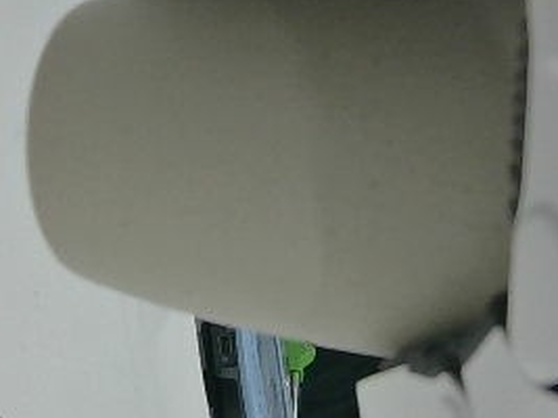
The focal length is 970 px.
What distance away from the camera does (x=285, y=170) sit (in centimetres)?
12.3

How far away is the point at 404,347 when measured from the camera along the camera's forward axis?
0.123m

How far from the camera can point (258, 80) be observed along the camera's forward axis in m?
0.127

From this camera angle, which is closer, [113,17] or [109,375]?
[113,17]

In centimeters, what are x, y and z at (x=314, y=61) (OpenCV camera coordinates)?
(0.5, -1.9, 12.2)

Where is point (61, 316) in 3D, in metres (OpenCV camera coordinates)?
(-0.082, 0.040, 0.365)

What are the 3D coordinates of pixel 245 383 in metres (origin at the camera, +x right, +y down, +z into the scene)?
(-0.027, 0.138, 0.773)

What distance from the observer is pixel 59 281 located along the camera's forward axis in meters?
0.365

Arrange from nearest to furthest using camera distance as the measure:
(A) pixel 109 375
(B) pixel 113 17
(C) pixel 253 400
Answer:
(B) pixel 113 17 → (A) pixel 109 375 → (C) pixel 253 400

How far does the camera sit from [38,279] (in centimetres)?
34.1

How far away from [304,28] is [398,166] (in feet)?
0.077

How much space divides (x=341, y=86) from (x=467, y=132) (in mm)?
17

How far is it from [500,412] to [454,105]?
0.035m

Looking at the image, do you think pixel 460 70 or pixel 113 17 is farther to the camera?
pixel 113 17

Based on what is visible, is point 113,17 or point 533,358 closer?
point 533,358

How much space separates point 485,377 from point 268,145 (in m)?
0.040

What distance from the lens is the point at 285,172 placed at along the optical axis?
0.123 m

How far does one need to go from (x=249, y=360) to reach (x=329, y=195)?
680mm

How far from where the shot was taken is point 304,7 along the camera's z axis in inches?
4.98

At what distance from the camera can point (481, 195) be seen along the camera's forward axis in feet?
0.364

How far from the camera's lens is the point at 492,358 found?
10.4 centimetres

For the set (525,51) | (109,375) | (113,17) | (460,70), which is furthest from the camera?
(109,375)
